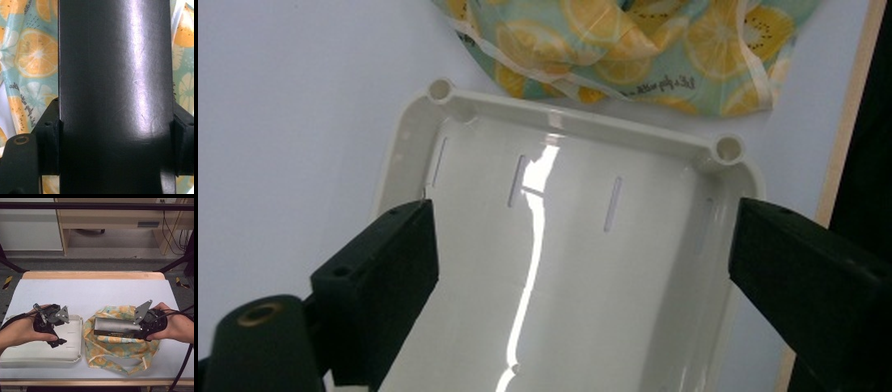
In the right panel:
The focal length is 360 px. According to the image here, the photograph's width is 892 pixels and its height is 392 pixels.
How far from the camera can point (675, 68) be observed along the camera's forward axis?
0.620 feet

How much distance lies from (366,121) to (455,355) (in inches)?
6.83

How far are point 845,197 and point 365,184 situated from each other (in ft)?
1.019

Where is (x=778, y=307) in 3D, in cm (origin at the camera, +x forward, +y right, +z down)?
(7.9, 5.2, 2.5)

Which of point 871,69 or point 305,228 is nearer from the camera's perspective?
point 871,69

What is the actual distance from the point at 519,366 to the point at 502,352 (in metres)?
0.015

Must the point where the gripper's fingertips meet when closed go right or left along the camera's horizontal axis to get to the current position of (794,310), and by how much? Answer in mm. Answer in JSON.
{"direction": "right", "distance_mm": 43}

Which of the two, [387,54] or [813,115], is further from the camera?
[387,54]

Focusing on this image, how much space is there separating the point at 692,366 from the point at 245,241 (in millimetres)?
323

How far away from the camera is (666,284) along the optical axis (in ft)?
0.699

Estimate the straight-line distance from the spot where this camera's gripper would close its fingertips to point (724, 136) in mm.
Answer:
113

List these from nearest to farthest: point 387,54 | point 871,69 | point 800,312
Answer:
1. point 800,312
2. point 871,69
3. point 387,54

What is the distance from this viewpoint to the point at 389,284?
0.072m

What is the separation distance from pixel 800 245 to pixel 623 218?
0.484ft

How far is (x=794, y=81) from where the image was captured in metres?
0.211

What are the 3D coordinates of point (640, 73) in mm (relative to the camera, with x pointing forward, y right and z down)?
(183, 49, -64)

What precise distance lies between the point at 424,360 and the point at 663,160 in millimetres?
202

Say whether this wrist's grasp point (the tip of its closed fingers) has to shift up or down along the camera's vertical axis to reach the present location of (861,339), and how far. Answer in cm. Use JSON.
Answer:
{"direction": "down", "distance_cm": 1.7}

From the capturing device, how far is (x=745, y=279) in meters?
0.089

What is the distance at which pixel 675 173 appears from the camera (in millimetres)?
216

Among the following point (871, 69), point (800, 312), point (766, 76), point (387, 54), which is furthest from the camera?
point (387, 54)

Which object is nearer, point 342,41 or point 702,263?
point 702,263

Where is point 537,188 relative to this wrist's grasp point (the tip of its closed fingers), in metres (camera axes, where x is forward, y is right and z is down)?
(0.116, -0.015, -0.012)

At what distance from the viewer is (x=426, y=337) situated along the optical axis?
0.236m

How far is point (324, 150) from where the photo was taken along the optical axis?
25.7 centimetres

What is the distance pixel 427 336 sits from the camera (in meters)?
0.236

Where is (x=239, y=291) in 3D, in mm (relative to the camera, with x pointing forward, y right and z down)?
(263, -228, 71)
